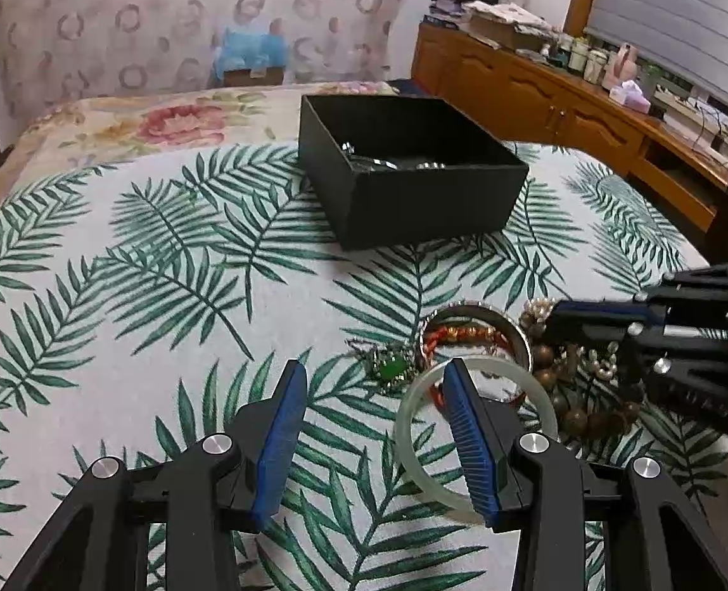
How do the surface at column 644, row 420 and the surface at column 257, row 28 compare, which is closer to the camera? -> surface at column 644, row 420
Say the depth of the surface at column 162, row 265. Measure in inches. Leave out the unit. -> 8.1
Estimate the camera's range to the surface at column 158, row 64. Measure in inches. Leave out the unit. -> 59.0
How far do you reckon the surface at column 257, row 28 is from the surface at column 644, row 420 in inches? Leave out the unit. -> 84.3
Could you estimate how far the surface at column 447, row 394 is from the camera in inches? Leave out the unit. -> 4.6
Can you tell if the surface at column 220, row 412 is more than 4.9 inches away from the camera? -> Yes.
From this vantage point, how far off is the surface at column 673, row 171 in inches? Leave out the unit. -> 37.8
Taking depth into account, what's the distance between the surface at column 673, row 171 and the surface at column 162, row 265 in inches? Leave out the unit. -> 56.6
